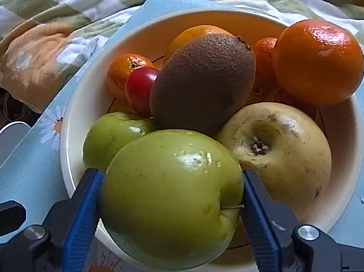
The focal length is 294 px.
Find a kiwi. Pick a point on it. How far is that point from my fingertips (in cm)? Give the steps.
Where the fingertips would meet: pixel (171, 183), depth ≈ 12.9 cm
Kiwi: pixel (200, 82), depth ≈ 14.9 cm
Ahead = object depth - fingertip depth = 14.9 - 12.9 = 2.0 cm
Right of the fingertips ≈ 1.5 cm
Down from the fingertips ≈ -4.7 cm
Straight-line distance = √(ahead² + right² + down²) = √(2.0² + 1.5² + (-4.7)²) = 5.3 cm
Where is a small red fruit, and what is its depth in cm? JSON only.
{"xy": [140, 82], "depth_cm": 18.2}
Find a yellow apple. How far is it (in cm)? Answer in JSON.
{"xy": [282, 148], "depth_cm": 12.6}
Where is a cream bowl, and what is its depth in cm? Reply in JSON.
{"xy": [68, 138], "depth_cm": 18.9}
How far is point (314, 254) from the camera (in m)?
0.064
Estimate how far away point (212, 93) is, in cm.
14.8
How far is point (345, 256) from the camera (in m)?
0.067
